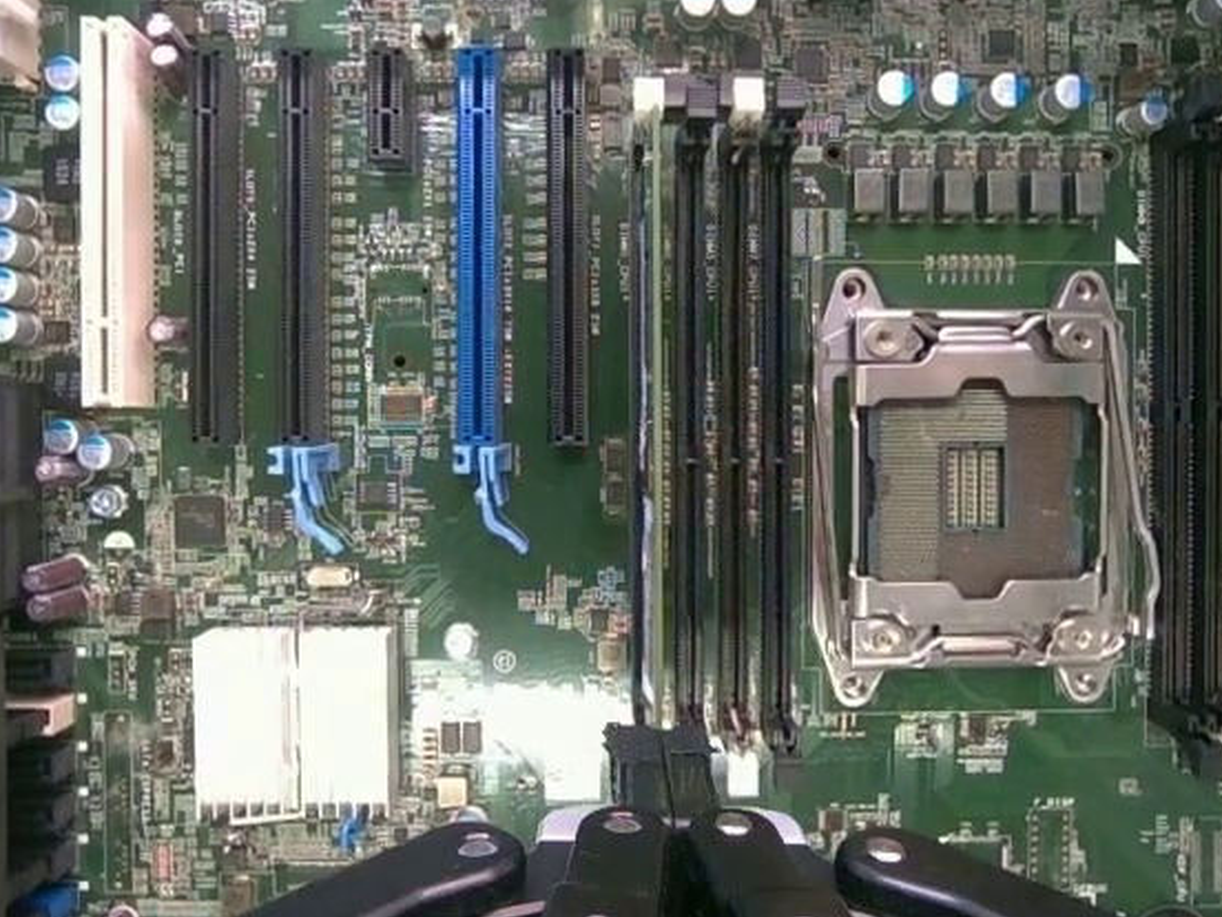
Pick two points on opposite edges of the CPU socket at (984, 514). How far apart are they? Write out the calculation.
True span ~ 8.3 cm
Endpoints: (984, 311), (984, 665)
Span in pixels = 665 - 311 = 354 px
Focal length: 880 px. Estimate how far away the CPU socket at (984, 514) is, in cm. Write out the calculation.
Depth = focal length * true span / span in pixels = 880 * 8.3 / 354 = 20.6 cm
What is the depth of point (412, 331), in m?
0.205
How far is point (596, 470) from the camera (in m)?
0.206
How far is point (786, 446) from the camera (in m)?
0.205
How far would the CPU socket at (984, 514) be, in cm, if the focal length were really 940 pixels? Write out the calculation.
Depth = focal length * true span / span in pixels = 940 * 8.3 / 354 = 22.0 cm
